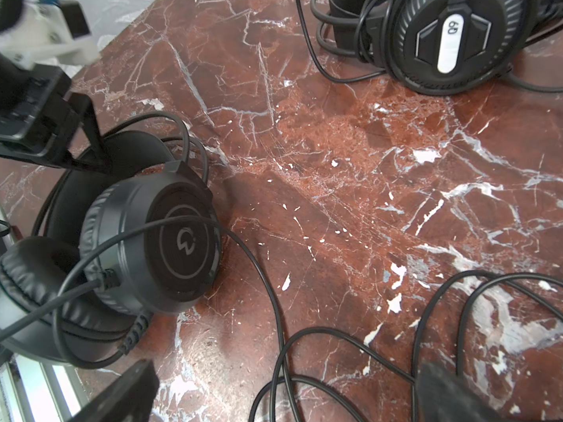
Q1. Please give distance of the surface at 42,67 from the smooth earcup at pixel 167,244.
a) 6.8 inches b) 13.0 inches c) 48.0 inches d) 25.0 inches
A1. a) 6.8 inches

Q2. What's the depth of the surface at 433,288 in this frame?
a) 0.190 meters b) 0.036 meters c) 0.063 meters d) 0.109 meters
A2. a) 0.190 meters

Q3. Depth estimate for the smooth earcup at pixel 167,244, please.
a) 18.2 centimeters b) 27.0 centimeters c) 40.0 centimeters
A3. a) 18.2 centimeters

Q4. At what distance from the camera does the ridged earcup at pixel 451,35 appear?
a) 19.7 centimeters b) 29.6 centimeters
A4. a) 19.7 centimeters

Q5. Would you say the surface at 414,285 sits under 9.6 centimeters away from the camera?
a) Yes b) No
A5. b) No

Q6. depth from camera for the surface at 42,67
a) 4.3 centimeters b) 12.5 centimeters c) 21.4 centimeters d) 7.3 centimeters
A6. c) 21.4 centimeters

